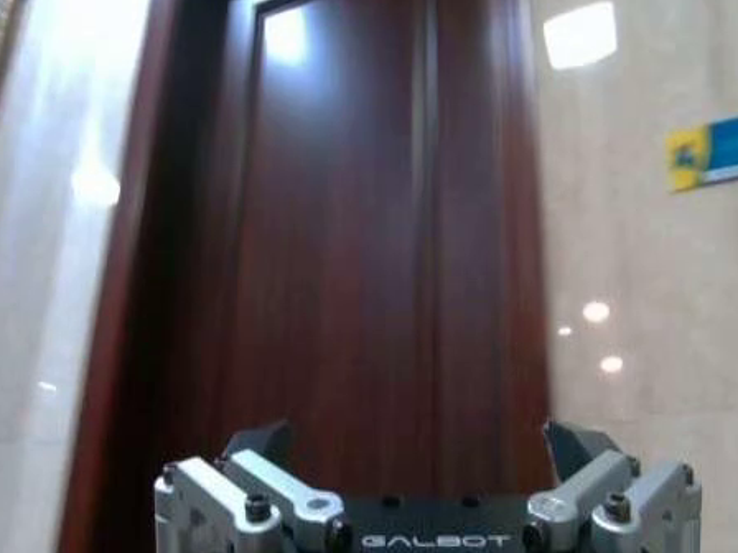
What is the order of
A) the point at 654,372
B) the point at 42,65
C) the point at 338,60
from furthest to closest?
the point at 42,65 > the point at 338,60 > the point at 654,372

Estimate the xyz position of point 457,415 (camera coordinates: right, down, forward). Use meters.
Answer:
(0.126, 0.148, 0.767)

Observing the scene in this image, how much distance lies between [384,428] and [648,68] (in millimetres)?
526

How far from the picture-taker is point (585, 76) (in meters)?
0.722

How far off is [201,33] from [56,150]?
1.222 ft

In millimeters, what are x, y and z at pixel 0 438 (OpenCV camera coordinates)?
(-685, 226, 1029)

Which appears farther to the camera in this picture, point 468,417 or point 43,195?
point 43,195

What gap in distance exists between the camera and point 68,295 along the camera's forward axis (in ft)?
3.476

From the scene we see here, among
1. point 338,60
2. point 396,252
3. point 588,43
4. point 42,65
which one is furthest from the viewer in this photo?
point 42,65

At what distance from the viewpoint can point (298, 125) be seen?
1.052 metres

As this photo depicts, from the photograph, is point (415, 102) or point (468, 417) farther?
point (415, 102)

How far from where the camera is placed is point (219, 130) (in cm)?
113.6

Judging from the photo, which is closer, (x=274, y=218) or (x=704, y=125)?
(x=704, y=125)

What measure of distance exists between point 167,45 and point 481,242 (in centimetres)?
72.9

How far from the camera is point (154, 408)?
3.263 ft

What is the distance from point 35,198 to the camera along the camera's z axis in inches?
46.73

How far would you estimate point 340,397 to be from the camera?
86.1 cm

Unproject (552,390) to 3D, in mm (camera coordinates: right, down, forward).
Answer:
(214, 99, 621)

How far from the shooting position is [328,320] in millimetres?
907

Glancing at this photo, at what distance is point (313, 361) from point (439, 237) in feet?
0.844

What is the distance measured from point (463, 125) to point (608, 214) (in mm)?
300

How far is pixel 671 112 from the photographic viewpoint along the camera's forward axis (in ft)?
2.161

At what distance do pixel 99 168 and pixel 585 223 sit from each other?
949 mm
